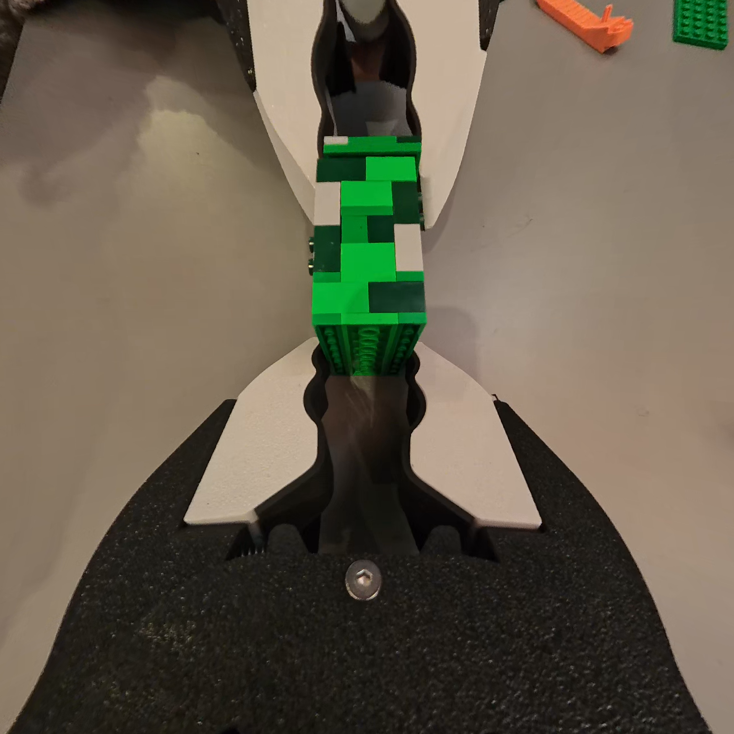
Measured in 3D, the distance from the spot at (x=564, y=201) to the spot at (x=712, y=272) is 84 mm.
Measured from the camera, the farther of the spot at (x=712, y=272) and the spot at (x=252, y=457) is the spot at (x=712, y=272).
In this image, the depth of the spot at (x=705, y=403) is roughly 145 mm.
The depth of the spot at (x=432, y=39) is 101 mm.
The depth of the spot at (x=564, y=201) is 174 mm.
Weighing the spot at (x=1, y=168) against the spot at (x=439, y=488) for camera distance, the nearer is the spot at (x=439, y=488).
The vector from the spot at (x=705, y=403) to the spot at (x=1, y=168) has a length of 391 mm.
